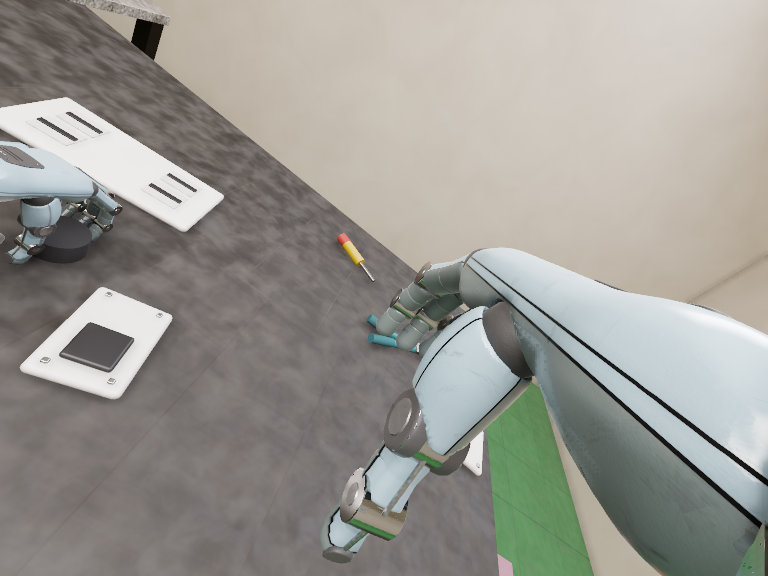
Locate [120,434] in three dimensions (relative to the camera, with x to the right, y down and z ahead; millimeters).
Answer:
(-273, 152, 354)

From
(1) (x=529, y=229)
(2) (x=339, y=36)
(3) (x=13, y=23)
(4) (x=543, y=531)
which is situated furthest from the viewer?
(1) (x=529, y=229)

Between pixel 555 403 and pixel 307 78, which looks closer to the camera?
pixel 555 403

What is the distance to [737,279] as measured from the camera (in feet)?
7.179

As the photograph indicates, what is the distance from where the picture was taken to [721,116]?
185.3 cm

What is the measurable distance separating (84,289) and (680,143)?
2686 millimetres

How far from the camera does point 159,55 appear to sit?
2.235m

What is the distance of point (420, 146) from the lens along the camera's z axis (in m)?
2.207

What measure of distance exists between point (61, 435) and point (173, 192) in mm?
429

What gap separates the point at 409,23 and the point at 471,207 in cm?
111.6

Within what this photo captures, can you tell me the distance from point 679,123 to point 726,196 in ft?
1.807

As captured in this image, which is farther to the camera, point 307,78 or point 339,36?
point 307,78

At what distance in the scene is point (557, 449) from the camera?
2456 mm

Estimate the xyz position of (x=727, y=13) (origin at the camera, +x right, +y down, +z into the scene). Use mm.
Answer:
(1668, -1333, 1662)

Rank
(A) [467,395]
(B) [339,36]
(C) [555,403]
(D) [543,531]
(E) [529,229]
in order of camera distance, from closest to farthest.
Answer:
(C) [555,403] < (A) [467,395] < (D) [543,531] < (B) [339,36] < (E) [529,229]

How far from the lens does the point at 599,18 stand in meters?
1.756

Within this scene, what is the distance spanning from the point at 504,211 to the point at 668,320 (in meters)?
2.426

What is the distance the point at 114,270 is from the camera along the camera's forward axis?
1.531 feet

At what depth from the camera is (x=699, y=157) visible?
196.0 centimetres

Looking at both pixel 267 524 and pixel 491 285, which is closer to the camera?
pixel 491 285

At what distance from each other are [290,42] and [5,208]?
213.7cm

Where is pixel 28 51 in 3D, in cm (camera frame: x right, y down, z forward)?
(-67.0, -44.6, 64.5)

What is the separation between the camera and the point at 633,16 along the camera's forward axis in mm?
1728
